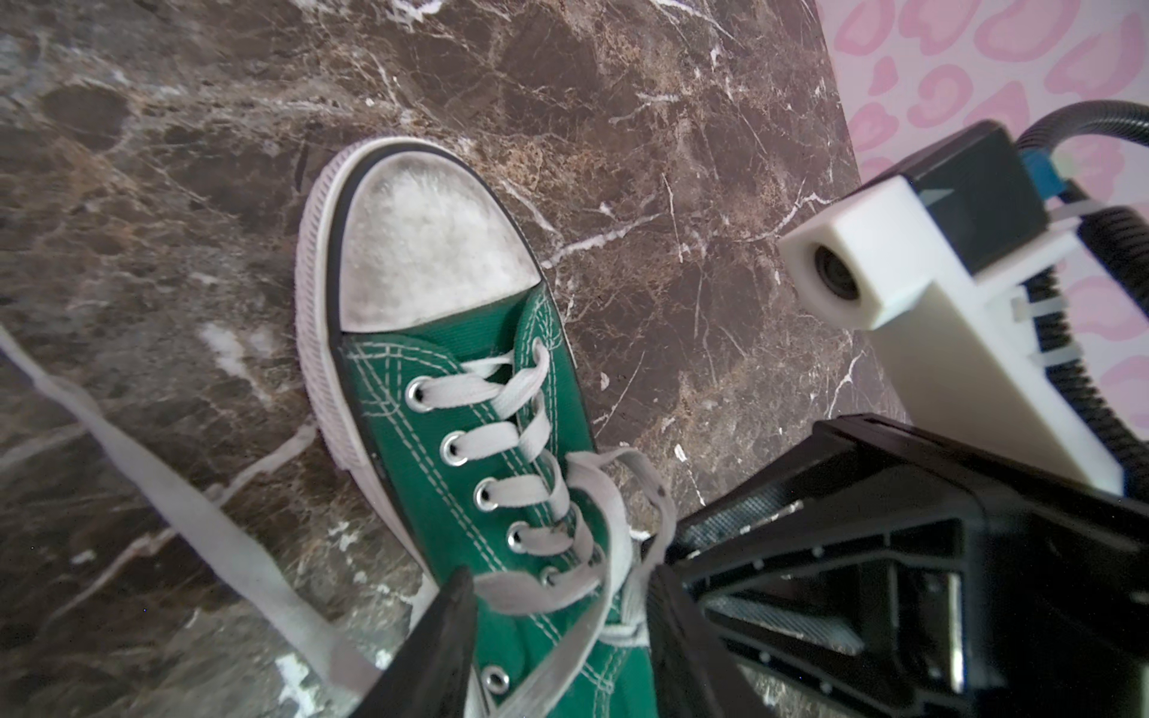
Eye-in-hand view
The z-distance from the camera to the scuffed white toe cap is 11.8 cm.
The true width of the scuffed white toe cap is 5.3 cm.
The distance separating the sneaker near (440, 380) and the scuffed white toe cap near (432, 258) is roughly 3.4 cm.
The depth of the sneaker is 11.4 cm.
